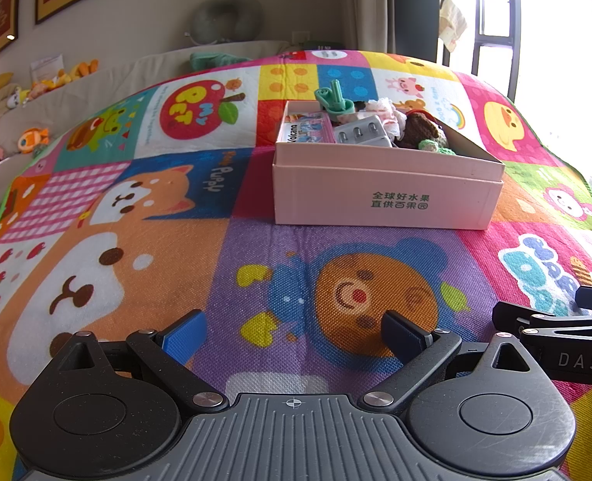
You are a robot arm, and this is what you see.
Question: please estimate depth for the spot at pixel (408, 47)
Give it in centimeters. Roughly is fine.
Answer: I'd estimate 82 cm.

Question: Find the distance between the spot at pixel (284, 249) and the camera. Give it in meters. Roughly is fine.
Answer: That's 0.21 m.

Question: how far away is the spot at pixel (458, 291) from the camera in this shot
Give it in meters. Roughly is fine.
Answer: About 0.17 m.

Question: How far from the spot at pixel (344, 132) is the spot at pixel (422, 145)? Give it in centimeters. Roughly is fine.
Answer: About 8 cm apart.

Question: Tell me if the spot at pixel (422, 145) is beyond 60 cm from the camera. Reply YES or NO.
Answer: NO

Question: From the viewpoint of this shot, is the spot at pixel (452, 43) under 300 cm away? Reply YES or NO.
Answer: YES

